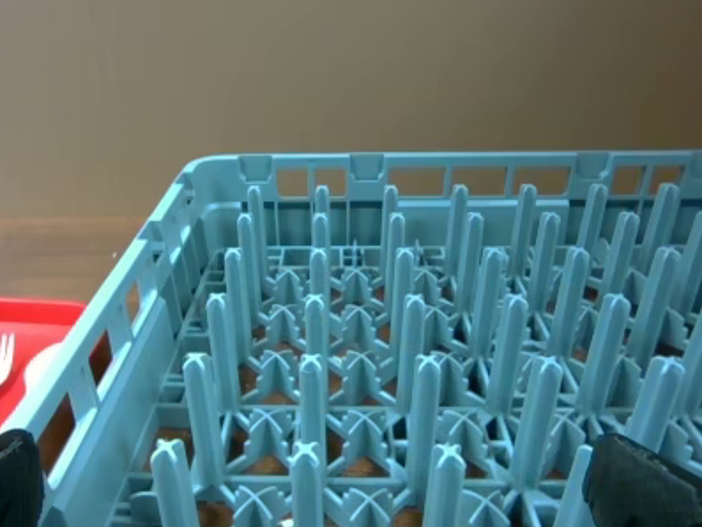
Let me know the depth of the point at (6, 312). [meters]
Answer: 0.432 meters or so.
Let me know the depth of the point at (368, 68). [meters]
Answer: 0.556 meters or so.
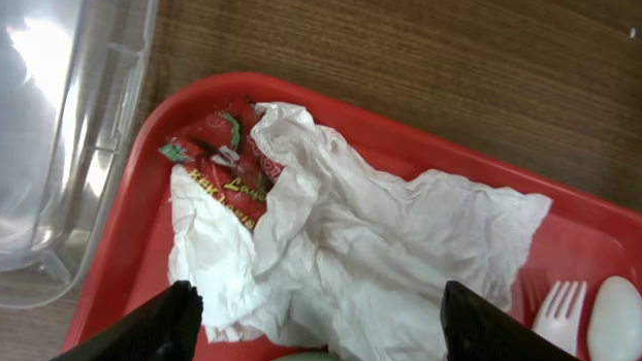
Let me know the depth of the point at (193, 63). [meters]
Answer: 0.161 meters or so.
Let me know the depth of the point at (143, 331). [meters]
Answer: 0.068 meters or so.
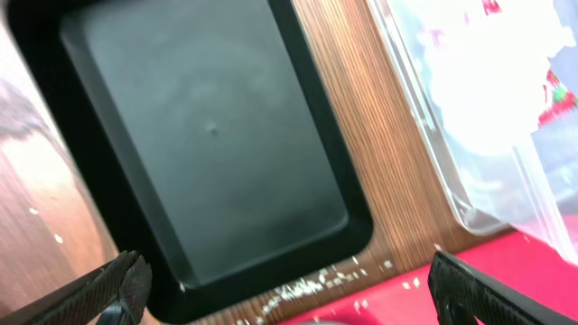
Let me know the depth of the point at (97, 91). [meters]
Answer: 0.241 meters or so.
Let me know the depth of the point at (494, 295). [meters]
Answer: 0.065 meters or so.
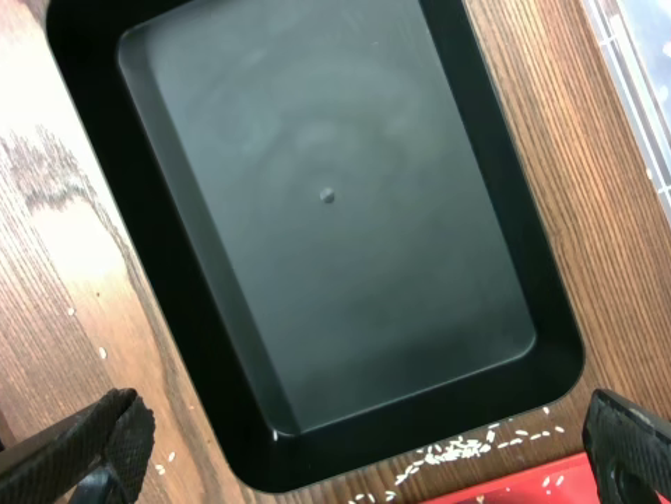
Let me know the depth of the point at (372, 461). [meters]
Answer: 0.231 meters or so.
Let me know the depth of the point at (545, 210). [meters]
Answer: 0.245 meters or so.
